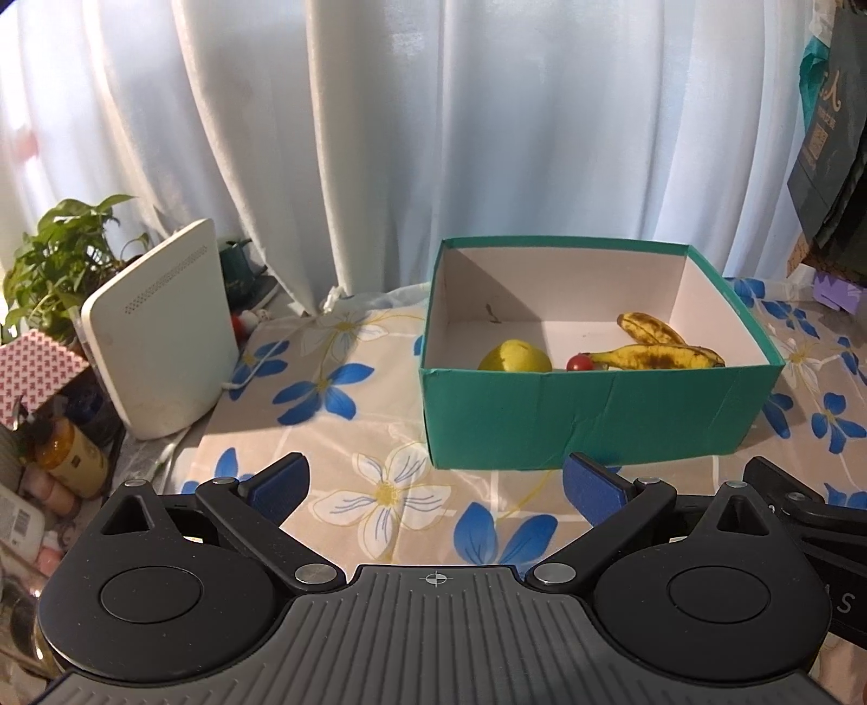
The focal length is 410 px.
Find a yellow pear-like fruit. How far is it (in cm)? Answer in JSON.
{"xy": [513, 356], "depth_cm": 33.7}
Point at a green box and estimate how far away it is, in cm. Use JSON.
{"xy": [558, 294], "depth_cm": 43.9}
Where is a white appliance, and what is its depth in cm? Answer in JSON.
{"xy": [157, 326], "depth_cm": 32.9}
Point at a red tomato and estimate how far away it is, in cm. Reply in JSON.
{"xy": [579, 360], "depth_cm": 37.8}
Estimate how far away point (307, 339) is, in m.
0.475
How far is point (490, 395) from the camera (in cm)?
26.2
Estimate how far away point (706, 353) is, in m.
0.261
